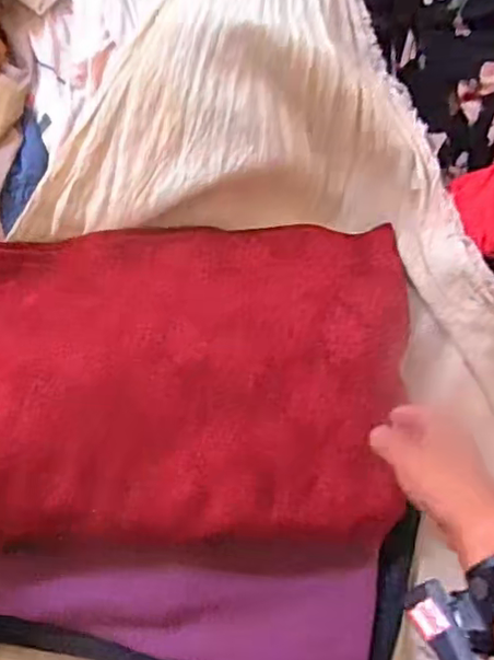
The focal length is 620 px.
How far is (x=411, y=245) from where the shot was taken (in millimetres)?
711

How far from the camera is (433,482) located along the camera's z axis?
491mm

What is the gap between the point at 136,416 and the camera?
54.9cm

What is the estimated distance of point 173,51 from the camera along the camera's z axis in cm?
63.4

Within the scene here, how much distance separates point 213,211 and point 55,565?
0.39 m

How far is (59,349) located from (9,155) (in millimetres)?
217

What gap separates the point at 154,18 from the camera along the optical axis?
25.19 inches

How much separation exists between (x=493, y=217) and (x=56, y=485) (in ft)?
1.56

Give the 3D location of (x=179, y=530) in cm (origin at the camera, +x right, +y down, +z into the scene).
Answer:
(-6.1, 18.3, 54.6)

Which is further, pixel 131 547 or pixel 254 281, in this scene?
pixel 254 281

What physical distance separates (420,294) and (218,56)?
0.31 m

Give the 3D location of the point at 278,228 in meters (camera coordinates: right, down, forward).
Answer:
(0.025, -0.103, 0.726)

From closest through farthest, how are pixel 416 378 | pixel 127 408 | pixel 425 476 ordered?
pixel 425 476 < pixel 127 408 < pixel 416 378

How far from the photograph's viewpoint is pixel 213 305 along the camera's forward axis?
0.63 meters

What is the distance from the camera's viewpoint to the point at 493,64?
2.389 ft

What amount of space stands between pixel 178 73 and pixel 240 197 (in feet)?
0.42

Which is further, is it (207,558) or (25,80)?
(25,80)

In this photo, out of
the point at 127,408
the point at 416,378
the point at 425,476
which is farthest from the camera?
the point at 416,378

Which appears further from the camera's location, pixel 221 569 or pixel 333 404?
pixel 333 404

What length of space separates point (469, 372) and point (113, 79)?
450 mm

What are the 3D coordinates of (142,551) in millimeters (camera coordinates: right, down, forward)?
(-94, 201, 537)

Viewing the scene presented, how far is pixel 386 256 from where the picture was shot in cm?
71.8

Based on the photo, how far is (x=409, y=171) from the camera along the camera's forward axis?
70.0 cm
